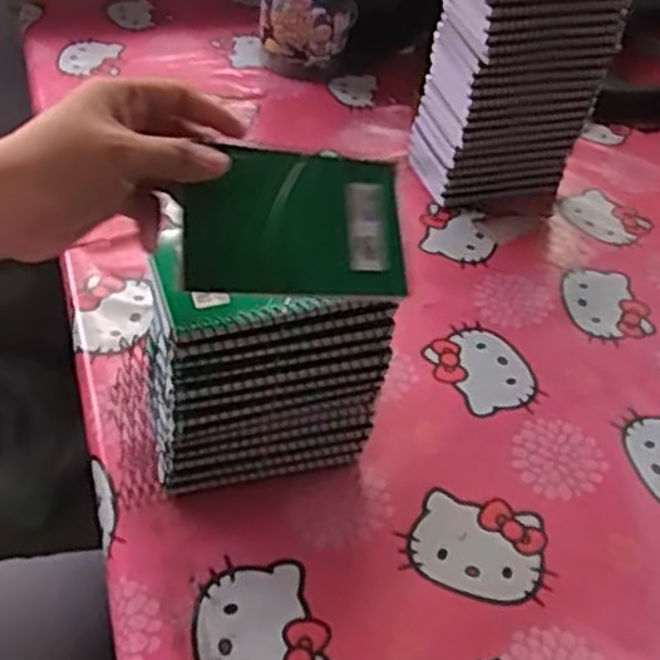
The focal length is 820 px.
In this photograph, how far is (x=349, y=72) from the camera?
3.036 ft

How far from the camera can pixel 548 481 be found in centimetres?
57.9

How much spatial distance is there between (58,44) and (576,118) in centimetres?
57.1

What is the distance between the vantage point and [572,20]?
2.135ft

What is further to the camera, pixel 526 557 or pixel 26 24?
pixel 26 24

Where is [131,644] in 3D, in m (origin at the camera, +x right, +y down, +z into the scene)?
(-0.109, 0.169, 0.483)

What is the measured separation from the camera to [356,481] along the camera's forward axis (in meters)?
0.564

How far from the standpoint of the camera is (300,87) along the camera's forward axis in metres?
0.884

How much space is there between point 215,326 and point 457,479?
0.220 meters

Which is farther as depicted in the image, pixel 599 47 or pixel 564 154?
pixel 564 154

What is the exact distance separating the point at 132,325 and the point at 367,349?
0.224 metres

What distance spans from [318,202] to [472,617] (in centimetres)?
26.0

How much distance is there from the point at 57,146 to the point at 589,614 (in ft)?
1.322

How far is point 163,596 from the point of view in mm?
496

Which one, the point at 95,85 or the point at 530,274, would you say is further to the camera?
the point at 530,274

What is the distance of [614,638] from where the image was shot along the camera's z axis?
50.8cm

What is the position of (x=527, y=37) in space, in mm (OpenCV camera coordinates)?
(163, -243, 647)

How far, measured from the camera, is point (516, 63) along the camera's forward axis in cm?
66.6

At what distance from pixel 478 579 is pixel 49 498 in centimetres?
85.8

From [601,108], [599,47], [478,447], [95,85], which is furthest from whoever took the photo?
[601,108]

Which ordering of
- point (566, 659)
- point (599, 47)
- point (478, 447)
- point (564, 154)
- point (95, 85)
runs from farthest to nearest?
point (564, 154) → point (599, 47) → point (478, 447) → point (566, 659) → point (95, 85)

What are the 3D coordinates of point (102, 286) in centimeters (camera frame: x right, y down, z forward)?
(-18.1, -3.7, 65.2)

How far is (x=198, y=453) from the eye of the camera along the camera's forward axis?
1.685ft
